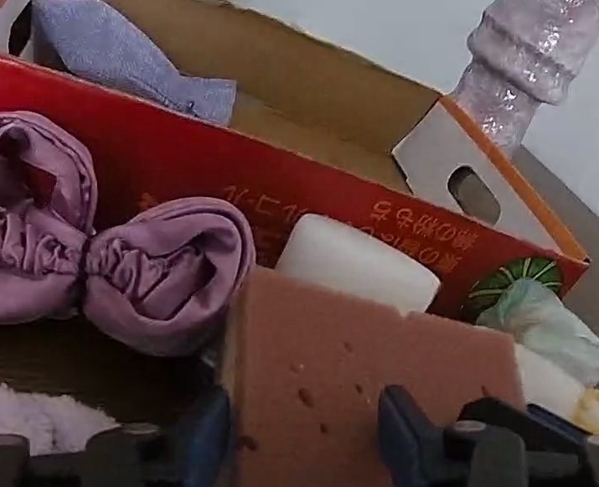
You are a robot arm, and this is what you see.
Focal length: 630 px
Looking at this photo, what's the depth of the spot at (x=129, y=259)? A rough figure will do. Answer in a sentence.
The spot at (x=129, y=259) has a depth from the camera of 19 cm.
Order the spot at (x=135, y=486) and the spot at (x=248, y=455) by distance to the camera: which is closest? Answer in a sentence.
Of the spot at (x=135, y=486) and the spot at (x=248, y=455), the camera is closer to the spot at (x=135, y=486).
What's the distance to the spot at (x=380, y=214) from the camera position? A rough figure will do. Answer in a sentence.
The distance from the camera to the spot at (x=380, y=214) is 27 cm.
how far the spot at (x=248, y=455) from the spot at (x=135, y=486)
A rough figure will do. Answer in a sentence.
The distance separating the spot at (x=248, y=455) and the spot at (x=135, y=486) is roughly 6 cm.
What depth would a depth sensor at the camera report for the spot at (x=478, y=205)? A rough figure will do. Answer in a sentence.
Looking through the camera, the spot at (x=478, y=205) is about 43 cm away.
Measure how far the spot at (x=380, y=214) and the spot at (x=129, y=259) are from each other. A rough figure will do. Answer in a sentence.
The 3D distance between the spot at (x=380, y=214) and the spot at (x=129, y=259) comes to 12 cm.
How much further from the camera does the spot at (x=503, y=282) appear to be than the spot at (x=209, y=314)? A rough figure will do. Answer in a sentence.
Subtracting the depth of the spot at (x=209, y=314) from that of the spot at (x=503, y=282) gives 12 cm.
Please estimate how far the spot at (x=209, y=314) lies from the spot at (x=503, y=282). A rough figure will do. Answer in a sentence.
Between the spot at (x=209, y=314) and the spot at (x=503, y=282), the distance is 18 cm.
